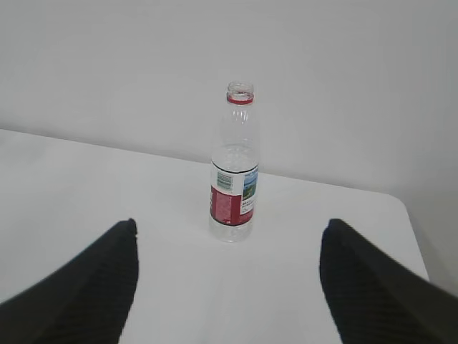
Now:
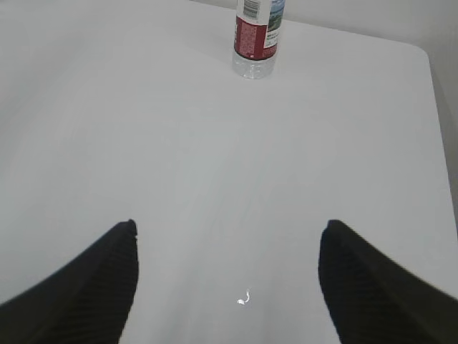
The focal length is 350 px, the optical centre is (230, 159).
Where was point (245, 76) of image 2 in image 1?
[224, 239]
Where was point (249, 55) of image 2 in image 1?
[225, 221]
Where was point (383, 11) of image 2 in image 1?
[353, 165]
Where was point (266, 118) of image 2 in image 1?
[248, 293]
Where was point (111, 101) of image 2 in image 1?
hidden
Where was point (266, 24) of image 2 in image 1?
[241, 194]
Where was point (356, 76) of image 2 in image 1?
hidden
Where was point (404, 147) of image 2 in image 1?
hidden
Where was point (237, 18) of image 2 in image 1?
[212, 187]
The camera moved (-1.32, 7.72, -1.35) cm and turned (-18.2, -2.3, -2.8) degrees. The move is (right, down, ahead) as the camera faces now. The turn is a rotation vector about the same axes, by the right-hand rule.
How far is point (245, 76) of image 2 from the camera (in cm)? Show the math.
Same point in image 1: (224, 239)
Lens distortion: small
Without the rotation = (224, 239) rotated by (18.2, 2.3, 2.8) degrees = (237, 126)
Parallax in y = 126 − 76 = 50 px
Pixels from centre = 126 − 159 = -33 px
Depth = (focal length × move down − pixels from centre × move ahead) ÷ parallax = (350 × 7.72 − (-33) × (-1.35)) ÷ 50 = (2702 − 44.55) ÷ 50 = 2657.45 ÷ 50 = 53.1 cm
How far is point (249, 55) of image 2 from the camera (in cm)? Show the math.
Same point in image 1: (225, 221)
Lens distortion: small
Without the rotation = (225, 221) rotated by (18.2, 2.3, 2.8) degrees = (239, 109)
Parallax in y = 109 − 55 = 54 px
Pixels from centre = 109 − 159 = -50 px
Depth = (focal length × move down − pixels from centre × move ahead) ÷ parallax = (350 × 7.72 − (-50) × (-1.35)) ÷ 54 = (2702 − 67.5) ÷ 54 = 2634.5 ÷ 54 = 48.8 cm
